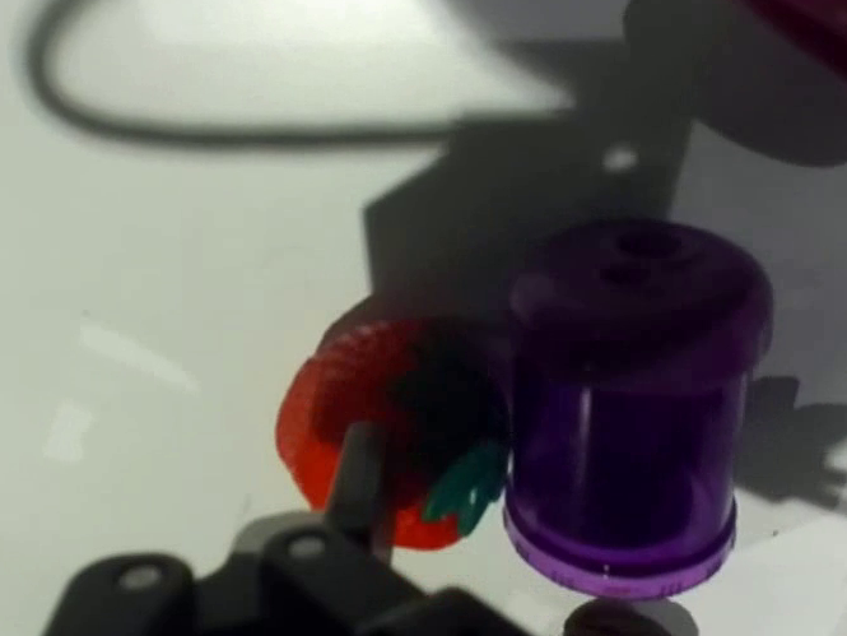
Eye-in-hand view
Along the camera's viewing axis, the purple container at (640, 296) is fifteen centimetres out.
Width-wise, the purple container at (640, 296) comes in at four centimetres.
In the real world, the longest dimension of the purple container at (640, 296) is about seven centimetres.
